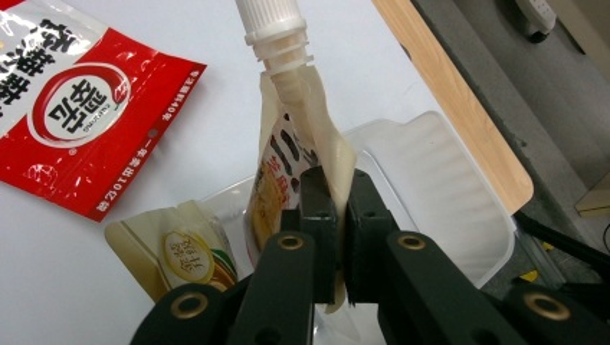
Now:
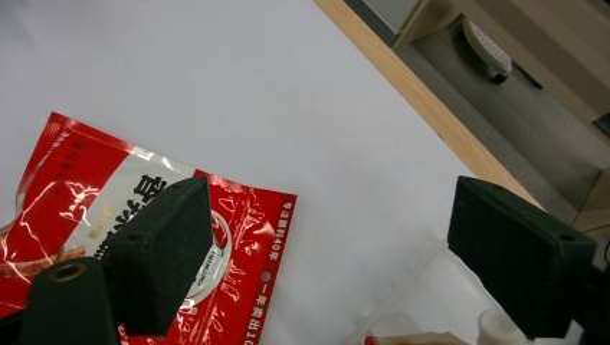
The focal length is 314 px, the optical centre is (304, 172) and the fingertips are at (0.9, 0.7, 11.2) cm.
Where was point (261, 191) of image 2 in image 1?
[171, 58]
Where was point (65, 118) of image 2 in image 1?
out of view
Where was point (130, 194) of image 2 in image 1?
[25, 34]
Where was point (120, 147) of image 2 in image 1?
out of view
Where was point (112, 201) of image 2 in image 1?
[5, 36]
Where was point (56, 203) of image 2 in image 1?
out of view
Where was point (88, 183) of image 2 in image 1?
out of view
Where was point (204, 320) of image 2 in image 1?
[80, 161]
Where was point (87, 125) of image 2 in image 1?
out of view
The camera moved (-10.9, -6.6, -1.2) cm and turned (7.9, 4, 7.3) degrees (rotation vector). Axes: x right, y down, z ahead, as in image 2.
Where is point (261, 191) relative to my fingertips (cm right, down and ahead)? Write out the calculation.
Match in image 1: (171, 58)
Lens distortion: small
With the camera's turn undone = (171, 58) rotated by (-7.9, -4, -7.3) degrees = (139, 121)
Disparity in x = 139 - 261 = -122 px
Pixels from centre = 139 - 304 = -165 px
Depth = (focal length * move right - pixels from centre * move ahead) / disparity = (314 * (-10.9) - (-165) * (-1.2)) / (-122) = (-3422.6 - 198) / (-122) = -3620.6 / (-122) = 29.7 cm
Right of the camera = (x - centre x) * depth / focal length = (261 - 304) * 29.7 / 314 = -4.1 cm
Down from the camera = (y - centre y) * depth / focal length = (191 - 172) * 29.7 / 314 = 1.8 cm
Offset = (right, down, depth) - fingertips = (-4.1, 1.8, 29.7) - (0.9, 0.7, 11.2) = (-5.0, 1.1, 18.5) cm
If I closed now, would that point be between the fingertips? no
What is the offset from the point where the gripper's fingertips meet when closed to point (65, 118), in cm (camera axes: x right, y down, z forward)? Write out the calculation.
Match in image 1: out of view, so can't triangulate
Estimated depth ~ 26.5 cm
Right of the camera ~ -20.4 cm
Down from the camera ~ -4.6 cm
Offset = (right, down, depth) - fingertips = (-20.4, -4.6, 26.5) - (0.9, 0.7, 11.2) = (-21.3, -5.3, 15.3) cm
If I closed now, would that point be between the fingertips? no
